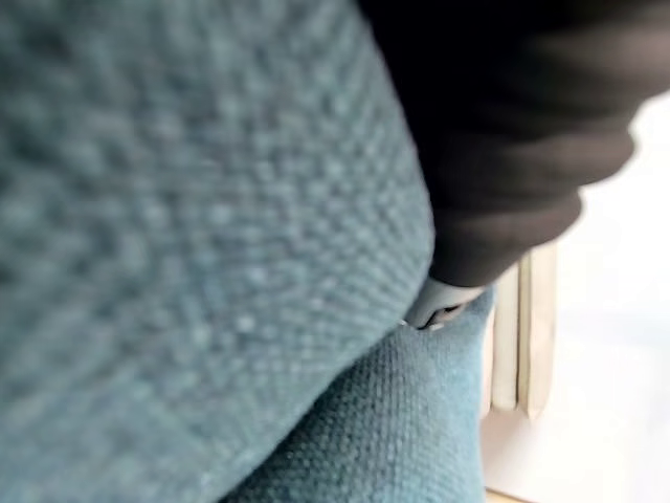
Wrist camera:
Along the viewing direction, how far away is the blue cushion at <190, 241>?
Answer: 6.5 cm.
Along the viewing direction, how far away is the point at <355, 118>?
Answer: 6.2 cm.
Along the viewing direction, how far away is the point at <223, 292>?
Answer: 7.2 cm.
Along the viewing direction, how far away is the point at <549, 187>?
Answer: 6.3 cm.
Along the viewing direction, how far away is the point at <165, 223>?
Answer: 6.2 cm.
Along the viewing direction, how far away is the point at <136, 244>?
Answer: 6.0 cm.
